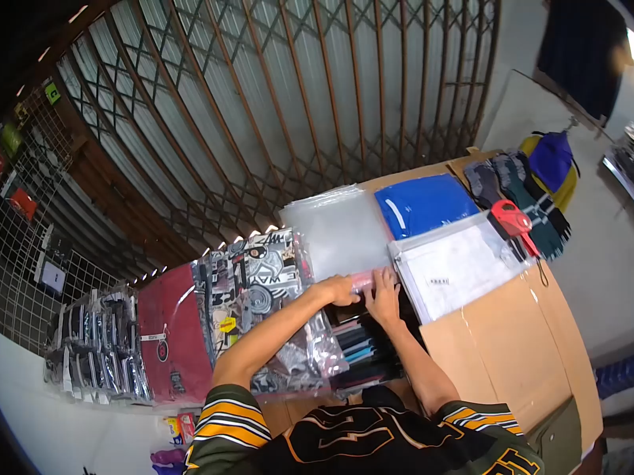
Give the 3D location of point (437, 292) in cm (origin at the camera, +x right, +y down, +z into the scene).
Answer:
(32.1, 14.8, 58.3)

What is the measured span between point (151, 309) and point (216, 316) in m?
0.20

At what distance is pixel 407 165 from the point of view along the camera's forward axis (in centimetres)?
171.2

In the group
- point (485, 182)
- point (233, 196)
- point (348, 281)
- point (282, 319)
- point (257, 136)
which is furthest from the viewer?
point (233, 196)

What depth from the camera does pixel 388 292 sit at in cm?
59.1

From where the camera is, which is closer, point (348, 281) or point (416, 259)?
point (348, 281)

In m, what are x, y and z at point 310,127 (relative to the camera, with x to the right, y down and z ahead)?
(-0.047, -0.647, 1.330)

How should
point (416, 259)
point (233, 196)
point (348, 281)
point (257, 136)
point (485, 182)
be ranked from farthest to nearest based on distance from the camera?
point (233, 196), point (257, 136), point (485, 182), point (416, 259), point (348, 281)

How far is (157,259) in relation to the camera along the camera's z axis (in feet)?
6.42

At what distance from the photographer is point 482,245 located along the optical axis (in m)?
0.62

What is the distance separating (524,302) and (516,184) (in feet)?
1.78

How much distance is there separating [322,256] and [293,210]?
25.6 cm

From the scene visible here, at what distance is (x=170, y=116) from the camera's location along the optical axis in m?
1.06

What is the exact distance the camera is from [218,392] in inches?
11.42

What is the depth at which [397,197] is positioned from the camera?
881 mm

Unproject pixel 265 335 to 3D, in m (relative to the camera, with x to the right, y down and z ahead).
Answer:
(-0.097, 0.179, 0.415)

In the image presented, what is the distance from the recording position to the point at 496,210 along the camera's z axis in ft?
2.05

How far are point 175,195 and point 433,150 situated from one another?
6.371ft

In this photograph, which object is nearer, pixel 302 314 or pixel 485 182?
pixel 302 314

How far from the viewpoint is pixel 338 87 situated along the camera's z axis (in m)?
1.26

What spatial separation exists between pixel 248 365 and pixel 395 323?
1.168ft

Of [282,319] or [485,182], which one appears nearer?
[282,319]

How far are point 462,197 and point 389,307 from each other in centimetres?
56.7
